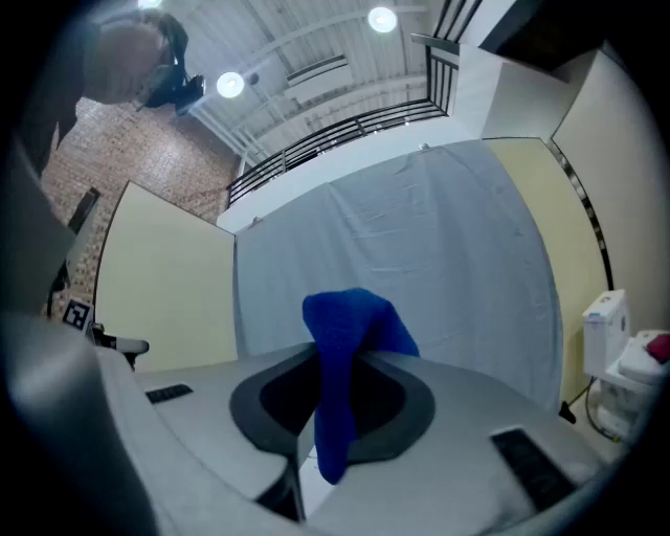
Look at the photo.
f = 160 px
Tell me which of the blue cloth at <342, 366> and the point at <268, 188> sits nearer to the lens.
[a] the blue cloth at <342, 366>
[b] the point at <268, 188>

a

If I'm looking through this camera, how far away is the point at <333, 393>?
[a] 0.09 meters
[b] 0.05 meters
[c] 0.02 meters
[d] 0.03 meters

a

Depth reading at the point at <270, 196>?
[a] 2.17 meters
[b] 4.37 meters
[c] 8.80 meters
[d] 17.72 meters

a

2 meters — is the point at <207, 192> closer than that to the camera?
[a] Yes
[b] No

b

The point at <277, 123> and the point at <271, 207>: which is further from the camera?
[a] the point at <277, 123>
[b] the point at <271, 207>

a

